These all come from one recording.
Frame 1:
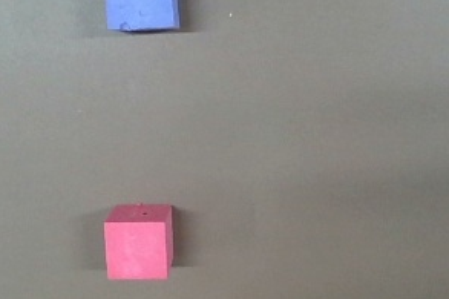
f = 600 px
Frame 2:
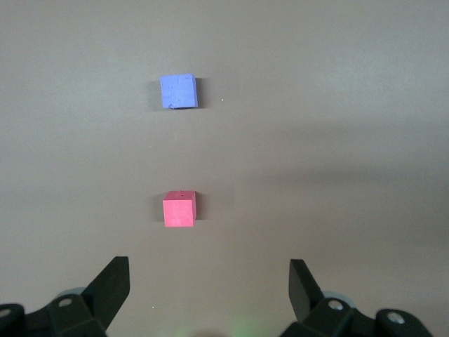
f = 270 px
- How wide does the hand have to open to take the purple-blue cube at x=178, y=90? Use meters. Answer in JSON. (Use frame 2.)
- {"estimate_m": 0.068}
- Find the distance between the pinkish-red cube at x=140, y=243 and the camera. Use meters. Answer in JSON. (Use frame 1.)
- {"estimate_m": 0.581}
